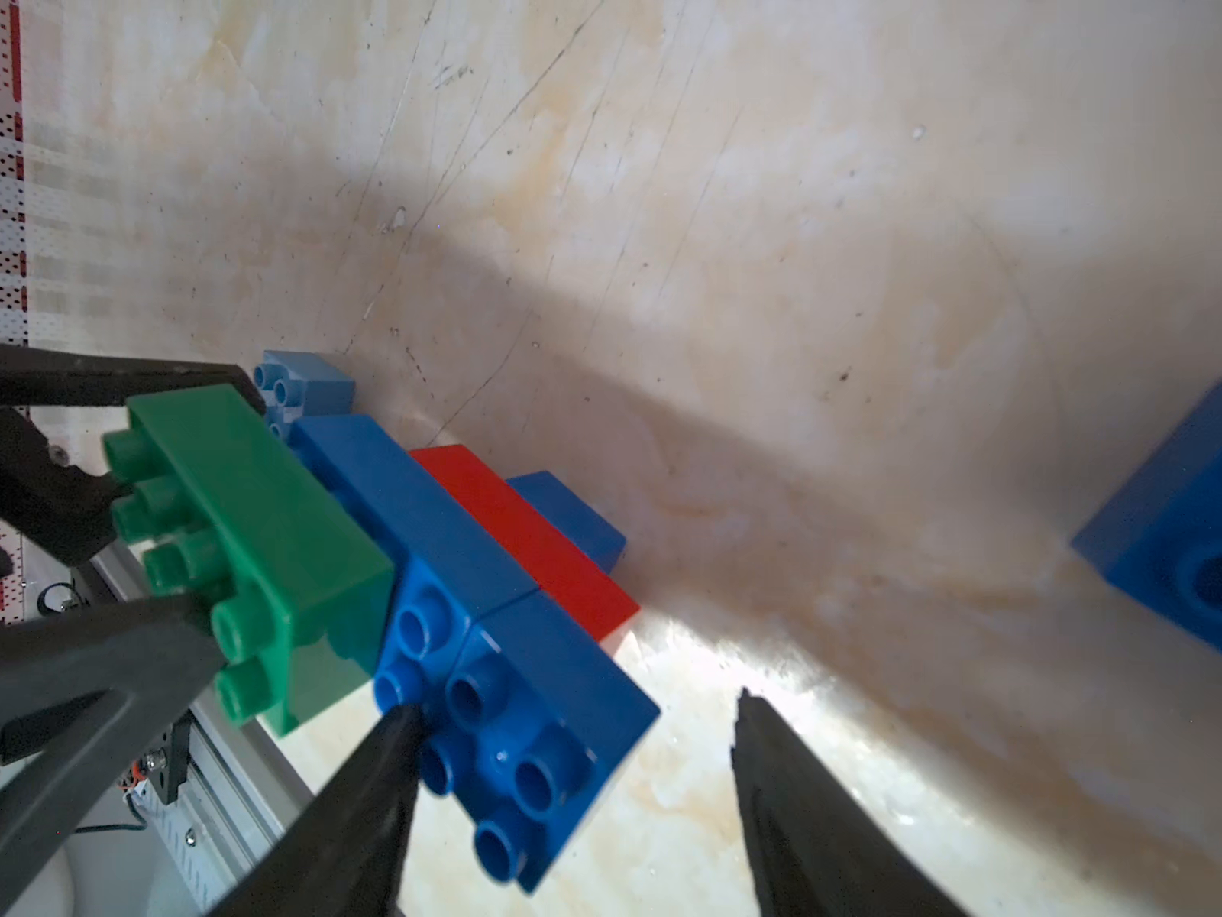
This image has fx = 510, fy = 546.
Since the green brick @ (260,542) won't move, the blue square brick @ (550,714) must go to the left in the image to meet it.
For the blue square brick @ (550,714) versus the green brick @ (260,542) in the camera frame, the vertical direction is down.
